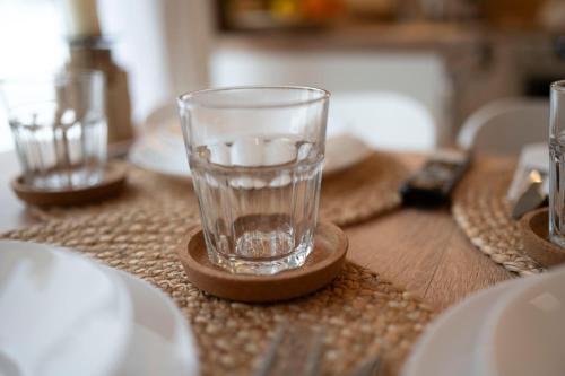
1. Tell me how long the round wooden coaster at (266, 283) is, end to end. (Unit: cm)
9.5 cm
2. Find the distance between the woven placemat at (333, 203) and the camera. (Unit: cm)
68.9 cm
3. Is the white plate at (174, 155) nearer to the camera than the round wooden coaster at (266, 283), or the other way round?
The round wooden coaster
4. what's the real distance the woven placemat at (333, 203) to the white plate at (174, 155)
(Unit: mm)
165 mm
